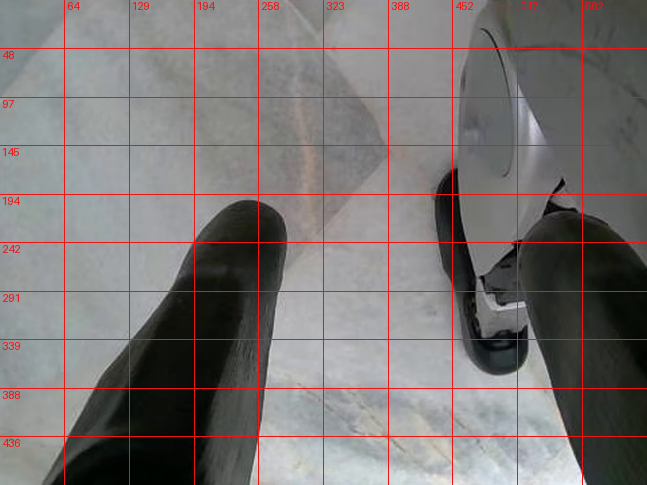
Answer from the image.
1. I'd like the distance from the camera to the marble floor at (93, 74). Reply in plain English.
The depth of the marble floor at (93, 74) is 56.2 cm.
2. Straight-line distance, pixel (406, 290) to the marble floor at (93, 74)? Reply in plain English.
Measured in 3D, the distance from pixel (406, 290) to the marble floor at (93, 74) is 38.5 cm.
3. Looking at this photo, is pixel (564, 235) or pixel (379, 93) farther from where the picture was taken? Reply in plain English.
Looking at pixel (564, 235) and pixel (379, 93), the one further back is pixel (379, 93).
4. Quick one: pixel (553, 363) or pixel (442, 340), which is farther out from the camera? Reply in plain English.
Of pixel (442, 340) and pixel (553, 363), the one with the larger depth is pixel (442, 340).
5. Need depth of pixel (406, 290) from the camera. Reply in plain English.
From the look of it, pixel (406, 290) is 54.8 cm from the camera.
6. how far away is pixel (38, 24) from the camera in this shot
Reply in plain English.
In camera coordinates, pixel (38, 24) has a depth of 56.2 cm.
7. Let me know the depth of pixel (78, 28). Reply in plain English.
The z-distance from the camera to pixel (78, 28) is 55.7 cm.
